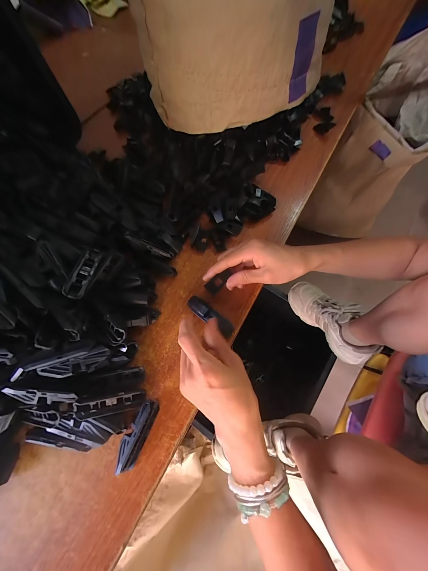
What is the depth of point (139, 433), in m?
0.225
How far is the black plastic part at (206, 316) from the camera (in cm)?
28.5
